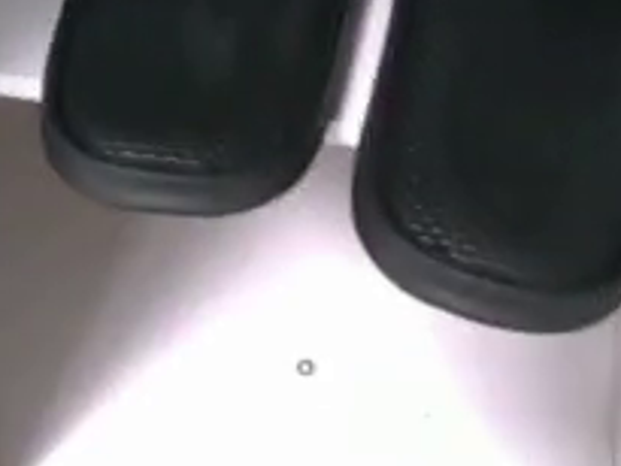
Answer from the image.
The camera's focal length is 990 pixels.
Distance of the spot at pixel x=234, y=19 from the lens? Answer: 8.7 inches
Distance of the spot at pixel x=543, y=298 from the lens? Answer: 7.9 inches
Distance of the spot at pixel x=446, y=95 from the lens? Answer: 8.4 inches
